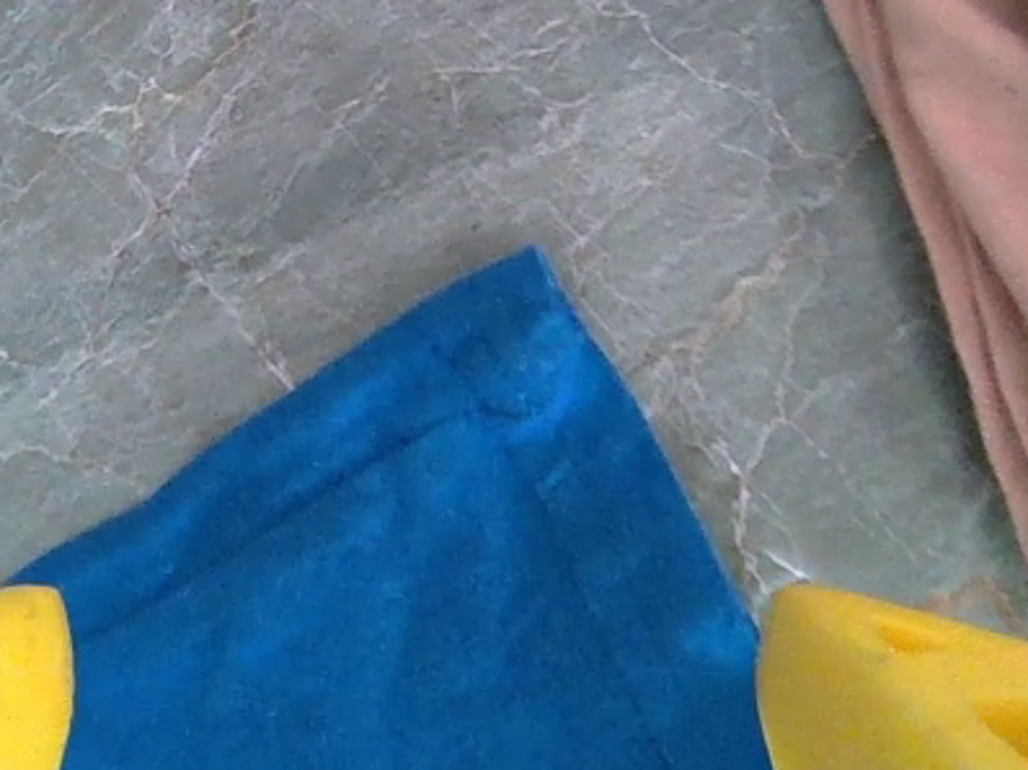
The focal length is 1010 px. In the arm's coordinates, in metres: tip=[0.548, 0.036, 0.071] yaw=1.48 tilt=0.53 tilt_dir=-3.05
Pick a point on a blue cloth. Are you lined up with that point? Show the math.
Blue cloth: at (427, 629)
Spot straight below the gripper: (449, 532)
Offset right in the picture ≈ -0.003 m
Offset up in the picture ≈ -0.013 m
Picture right, in the arm's axes = (cos(yaw), sin(yaw)) = (cos(1.48), sin(1.48)) = (0.091, 0.996)
Picture up, in the arm's axes = (-sin(yaw), cos(yaw)) = (-0.996, 0.091)
Move = offset right × picture right + offset up × picture up = -0.003 × (0.091, 0.996) + (-0.013) × (-0.996, 0.091) = (0.013, -0.004) m
Goal = tip + move = (0.548, 0.036) + (0.013, -0.004) = (0.561, 0.032) m
Length of the move = √(0.013² + (-0.004)²) = 0.014 m
Lined up (within 0.02 m)? 0.014 < 0.02, so yes
